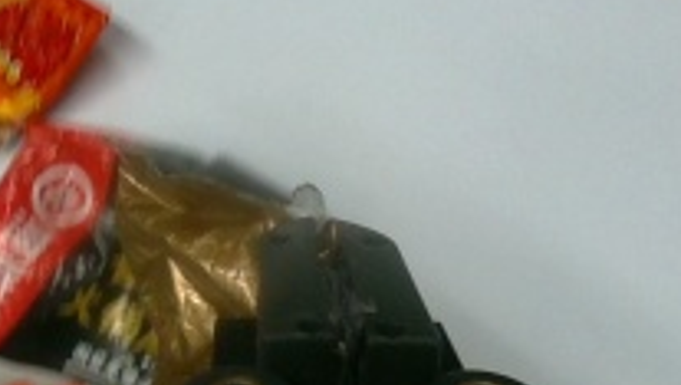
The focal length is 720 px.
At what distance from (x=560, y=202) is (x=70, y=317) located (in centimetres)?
20.6

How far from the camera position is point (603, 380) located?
0.268 meters

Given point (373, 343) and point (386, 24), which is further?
point (386, 24)

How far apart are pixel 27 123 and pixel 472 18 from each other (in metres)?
0.226

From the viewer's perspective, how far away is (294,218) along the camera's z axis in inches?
4.88

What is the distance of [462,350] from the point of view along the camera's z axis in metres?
0.277

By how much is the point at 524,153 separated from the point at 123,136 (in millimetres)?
186

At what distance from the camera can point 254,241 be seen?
114mm

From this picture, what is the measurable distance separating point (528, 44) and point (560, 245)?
10.9 centimetres

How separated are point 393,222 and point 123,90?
0.512ft

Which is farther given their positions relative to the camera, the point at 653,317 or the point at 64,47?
the point at 64,47

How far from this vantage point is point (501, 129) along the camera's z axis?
0.333m

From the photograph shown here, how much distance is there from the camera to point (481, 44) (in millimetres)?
361

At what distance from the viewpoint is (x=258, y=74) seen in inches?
14.16

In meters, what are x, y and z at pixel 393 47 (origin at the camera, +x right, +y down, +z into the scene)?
(0.024, -0.070, 0.364)

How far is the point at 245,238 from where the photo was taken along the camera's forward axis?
0.116m

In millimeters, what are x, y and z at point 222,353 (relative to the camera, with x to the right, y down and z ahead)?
(-15, 21, 89)

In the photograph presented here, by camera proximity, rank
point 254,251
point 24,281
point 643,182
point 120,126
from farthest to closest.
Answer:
point 120,126
point 643,182
point 24,281
point 254,251

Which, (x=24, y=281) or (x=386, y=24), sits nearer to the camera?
(x=24, y=281)

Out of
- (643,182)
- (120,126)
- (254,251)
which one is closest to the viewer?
(254,251)

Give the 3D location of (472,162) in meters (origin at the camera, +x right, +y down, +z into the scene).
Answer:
(0.056, -0.012, 0.324)

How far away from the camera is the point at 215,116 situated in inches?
13.64
